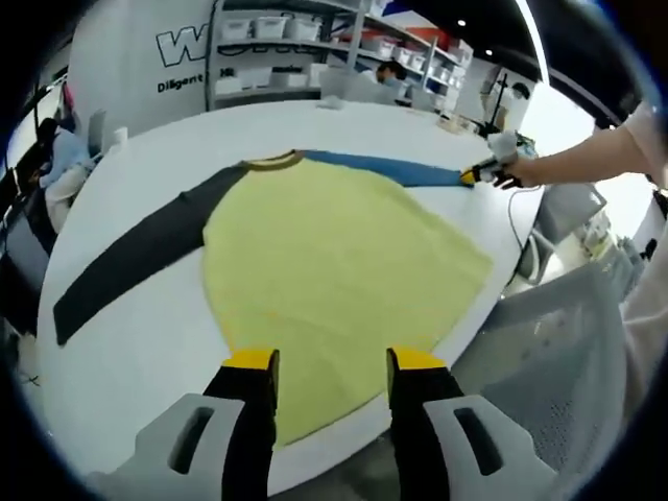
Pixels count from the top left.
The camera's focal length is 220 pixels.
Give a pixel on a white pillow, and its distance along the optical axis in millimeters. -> no white pillow in view
Give me the range from the camera to pixel (415, 277). -> 256 mm
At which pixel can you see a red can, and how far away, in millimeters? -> can't see any red can
At which pixel can you see a blue sleeve, and how far away, in millimeters? -> (386, 167), 453 mm
